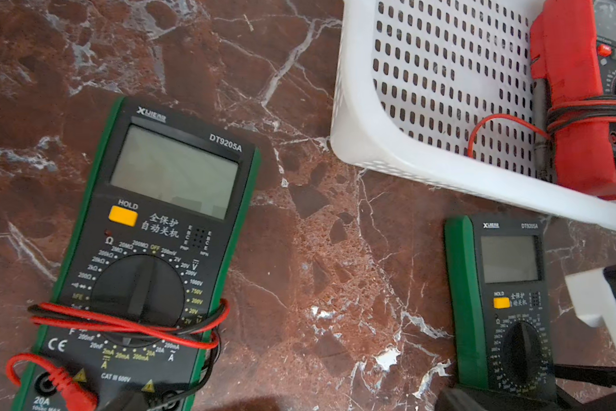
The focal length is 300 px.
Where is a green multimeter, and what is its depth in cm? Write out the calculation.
Location: (496, 269)
Edge pixels: (453, 312), (547, 304)
Size in pixels = √((547 - 453)² + (312 - 304)²) = 94 px
Real size ≈ 8.1 cm
Distance from the camera = focal length · real size / size in pixels = 300 · 8.1 / 94 = 25.9 cm
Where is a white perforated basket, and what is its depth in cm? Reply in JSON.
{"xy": [433, 50], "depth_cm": 25.9}
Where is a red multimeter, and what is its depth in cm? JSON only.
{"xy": [589, 31], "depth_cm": 24.3}
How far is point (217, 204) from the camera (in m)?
0.177
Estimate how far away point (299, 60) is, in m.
0.230
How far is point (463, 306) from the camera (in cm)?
24.1
